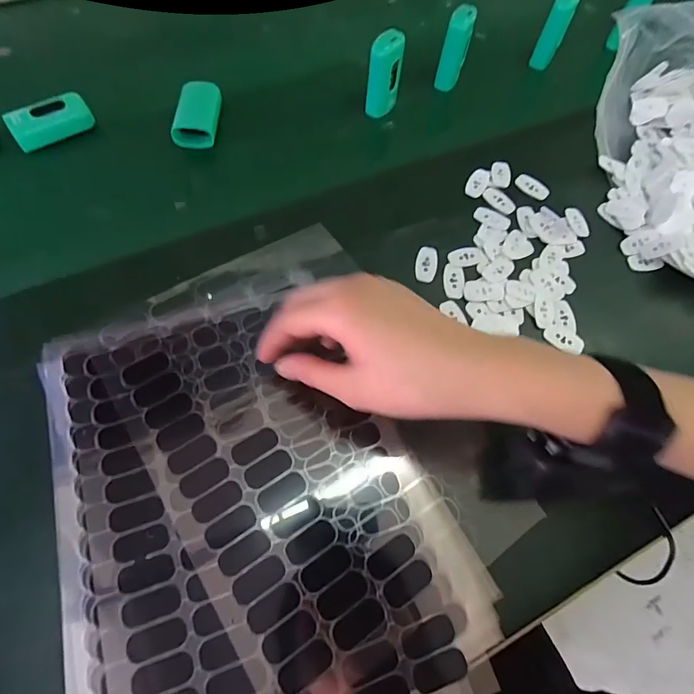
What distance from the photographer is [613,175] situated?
15.27 inches

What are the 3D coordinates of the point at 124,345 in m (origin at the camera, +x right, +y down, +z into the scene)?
(-0.150, -0.001, 0.286)

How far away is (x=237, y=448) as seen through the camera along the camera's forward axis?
27.0 cm

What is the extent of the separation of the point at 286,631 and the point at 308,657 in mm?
18

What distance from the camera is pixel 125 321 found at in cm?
29.2

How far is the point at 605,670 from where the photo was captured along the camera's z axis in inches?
32.19

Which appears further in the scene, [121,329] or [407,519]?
[121,329]

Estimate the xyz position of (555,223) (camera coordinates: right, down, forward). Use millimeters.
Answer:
(176, -105, 360)

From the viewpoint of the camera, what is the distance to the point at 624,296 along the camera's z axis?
0.38 meters

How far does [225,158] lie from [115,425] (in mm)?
249

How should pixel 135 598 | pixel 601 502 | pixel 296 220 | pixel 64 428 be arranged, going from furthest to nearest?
pixel 296 220 → pixel 601 502 → pixel 64 428 → pixel 135 598

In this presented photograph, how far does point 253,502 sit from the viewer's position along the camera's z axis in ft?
0.85

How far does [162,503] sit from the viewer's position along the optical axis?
0.837 feet

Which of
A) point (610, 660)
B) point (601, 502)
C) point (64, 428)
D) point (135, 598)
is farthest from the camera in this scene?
point (610, 660)

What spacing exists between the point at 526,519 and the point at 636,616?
2.937ft

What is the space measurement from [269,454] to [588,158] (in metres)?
0.38

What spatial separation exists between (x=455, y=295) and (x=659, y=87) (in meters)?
0.34

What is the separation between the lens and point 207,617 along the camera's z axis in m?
0.23

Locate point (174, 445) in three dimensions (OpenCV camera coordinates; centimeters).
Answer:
(-10.8, 6.2, 26.7)

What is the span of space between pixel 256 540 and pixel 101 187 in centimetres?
32.6

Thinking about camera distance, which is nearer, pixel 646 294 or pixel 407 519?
pixel 407 519

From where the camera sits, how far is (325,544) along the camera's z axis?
0.25m

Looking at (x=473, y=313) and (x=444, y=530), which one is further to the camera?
(x=473, y=313)
